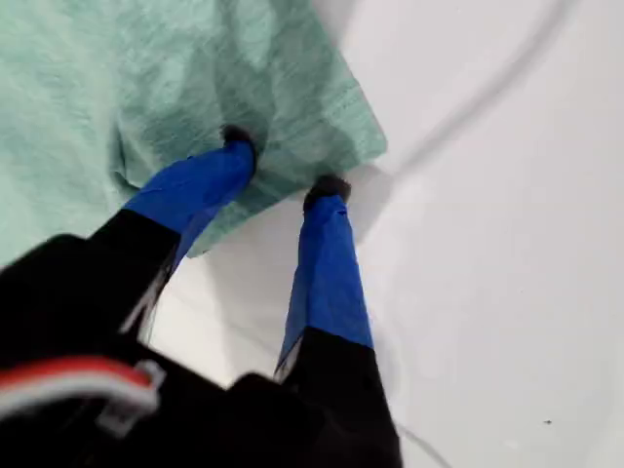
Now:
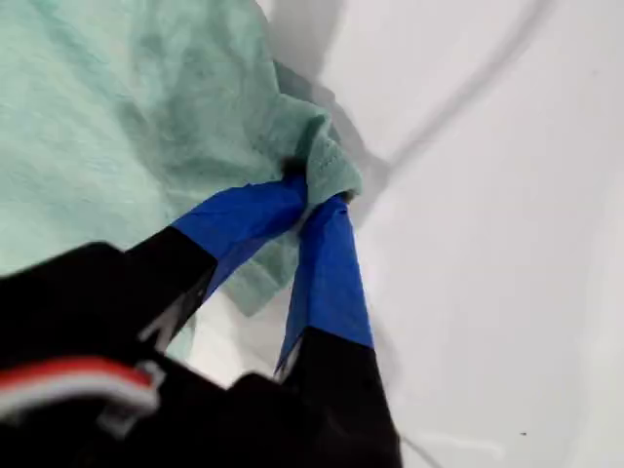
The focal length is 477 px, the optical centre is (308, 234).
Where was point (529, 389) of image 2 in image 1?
[537, 384]
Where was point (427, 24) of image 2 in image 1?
out of view
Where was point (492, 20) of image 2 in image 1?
out of view
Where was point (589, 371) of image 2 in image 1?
[604, 366]
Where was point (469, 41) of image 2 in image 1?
out of view
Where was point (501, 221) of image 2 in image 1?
[514, 198]
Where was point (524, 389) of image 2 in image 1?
[531, 384]
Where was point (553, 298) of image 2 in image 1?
[569, 285]
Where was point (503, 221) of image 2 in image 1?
[517, 198]
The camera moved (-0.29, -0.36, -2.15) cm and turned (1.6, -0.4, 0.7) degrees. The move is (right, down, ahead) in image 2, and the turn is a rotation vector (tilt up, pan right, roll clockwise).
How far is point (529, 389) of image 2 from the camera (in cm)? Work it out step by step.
Match in image 1: (537, 384)
Lens distortion: small
Corrected for the turn = (537, 384) rotated by (-1.6, 0.4, -0.7) degrees = (545, 396)
Disparity in x = 545 - 529 = 16 px
Pixels from centre = 545 - 308 = 237 px
Depth = (focal length * move right - pixels from centre * move ahead) / disparity = (477 * (-0.29) - 237 * (-2.15)) / 16 = (-138.33 - (-509.55)) / 16 = 371.22 / 16 = 23.2 cm
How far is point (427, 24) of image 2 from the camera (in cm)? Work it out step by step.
Match in image 1: out of view, so can't triangulate
Depth: about 16.2 cm
